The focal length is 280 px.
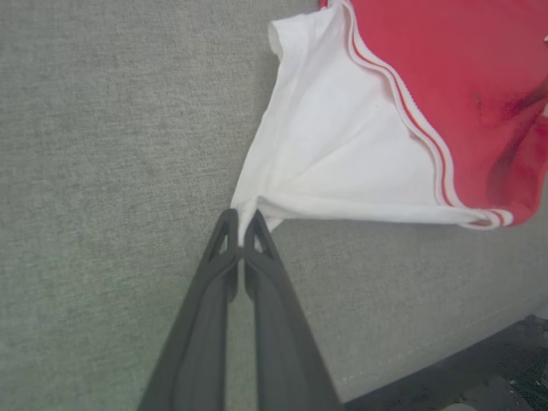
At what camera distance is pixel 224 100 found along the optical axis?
0.472 ft

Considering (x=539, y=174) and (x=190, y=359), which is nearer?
(x=190, y=359)

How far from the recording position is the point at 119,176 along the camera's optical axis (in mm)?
122

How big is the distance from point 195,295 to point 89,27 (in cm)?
15.8

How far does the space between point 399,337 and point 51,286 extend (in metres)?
0.164

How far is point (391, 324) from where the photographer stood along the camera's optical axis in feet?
0.486

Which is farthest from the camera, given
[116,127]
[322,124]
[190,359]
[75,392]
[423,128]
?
[423,128]

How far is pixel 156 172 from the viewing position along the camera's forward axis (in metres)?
0.127

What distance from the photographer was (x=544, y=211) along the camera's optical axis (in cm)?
19.7

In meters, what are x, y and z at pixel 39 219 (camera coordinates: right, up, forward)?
(-0.099, -0.006, 0.110)

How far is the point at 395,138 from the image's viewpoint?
0.545ft

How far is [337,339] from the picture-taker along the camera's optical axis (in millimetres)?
138

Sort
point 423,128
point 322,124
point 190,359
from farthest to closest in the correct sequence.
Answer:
point 423,128
point 322,124
point 190,359

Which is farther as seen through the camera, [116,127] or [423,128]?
[423,128]

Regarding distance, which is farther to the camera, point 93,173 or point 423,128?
point 423,128

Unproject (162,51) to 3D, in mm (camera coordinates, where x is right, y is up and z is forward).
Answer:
(-60, 83, 143)

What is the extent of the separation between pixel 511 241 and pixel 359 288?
115 mm

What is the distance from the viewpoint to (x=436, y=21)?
20.4cm

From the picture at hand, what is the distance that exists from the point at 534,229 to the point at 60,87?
0.295 metres

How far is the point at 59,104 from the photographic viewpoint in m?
0.122

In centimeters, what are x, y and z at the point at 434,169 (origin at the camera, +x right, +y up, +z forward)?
(9.5, 2.2, 17.1)

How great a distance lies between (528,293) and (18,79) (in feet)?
1.037

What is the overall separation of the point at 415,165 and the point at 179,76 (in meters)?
0.142
